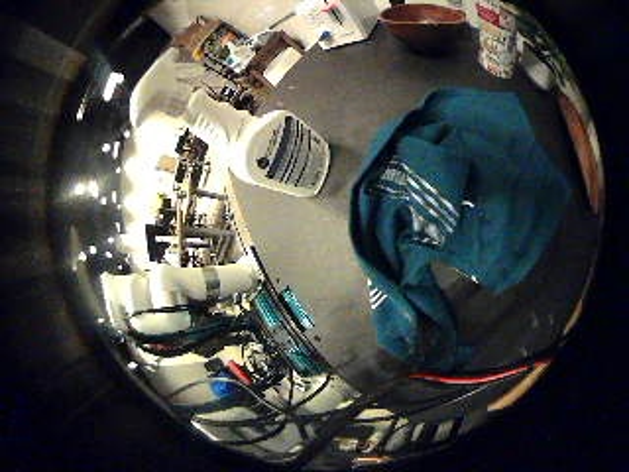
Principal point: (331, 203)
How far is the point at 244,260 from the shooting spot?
43.2cm

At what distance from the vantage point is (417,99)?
199 mm

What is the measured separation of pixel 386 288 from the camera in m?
0.140

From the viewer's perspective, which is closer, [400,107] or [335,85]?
[400,107]

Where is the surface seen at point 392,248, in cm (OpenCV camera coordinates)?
(6.1, 5.4, 14.6)

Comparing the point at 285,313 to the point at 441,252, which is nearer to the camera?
the point at 441,252

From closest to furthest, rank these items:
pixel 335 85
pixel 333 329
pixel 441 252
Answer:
pixel 441 252 → pixel 333 329 → pixel 335 85

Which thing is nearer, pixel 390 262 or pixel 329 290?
pixel 390 262

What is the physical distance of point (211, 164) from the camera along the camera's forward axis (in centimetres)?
325.5

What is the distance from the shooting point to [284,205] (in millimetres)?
301

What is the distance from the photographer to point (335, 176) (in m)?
0.251

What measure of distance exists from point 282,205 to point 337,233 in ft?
0.468

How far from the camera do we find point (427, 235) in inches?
5.24

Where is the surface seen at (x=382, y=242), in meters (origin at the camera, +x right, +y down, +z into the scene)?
(0.051, 0.048, 0.152)

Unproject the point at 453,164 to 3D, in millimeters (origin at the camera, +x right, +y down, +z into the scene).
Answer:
(111, -32, 114)

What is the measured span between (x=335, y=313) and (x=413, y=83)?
422 millimetres

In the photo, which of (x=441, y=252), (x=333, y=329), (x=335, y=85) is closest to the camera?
(x=441, y=252)

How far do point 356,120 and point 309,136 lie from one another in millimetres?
104

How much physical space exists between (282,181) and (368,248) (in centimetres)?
13.6

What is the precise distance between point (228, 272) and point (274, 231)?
0.796 ft

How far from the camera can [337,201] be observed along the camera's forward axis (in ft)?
0.789

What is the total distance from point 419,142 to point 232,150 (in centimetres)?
19.1

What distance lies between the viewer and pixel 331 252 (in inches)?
9.00
